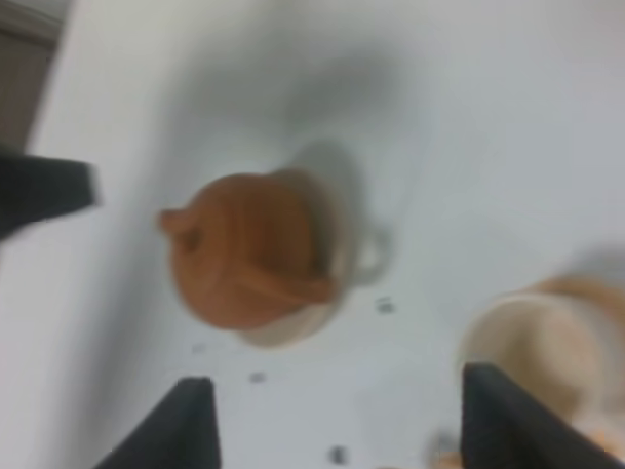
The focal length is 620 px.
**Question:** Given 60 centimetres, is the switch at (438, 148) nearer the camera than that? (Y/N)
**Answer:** can't see any switch

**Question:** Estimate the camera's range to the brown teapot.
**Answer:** 30.6 centimetres

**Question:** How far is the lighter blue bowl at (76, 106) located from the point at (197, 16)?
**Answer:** not in view

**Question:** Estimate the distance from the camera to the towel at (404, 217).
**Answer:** not found

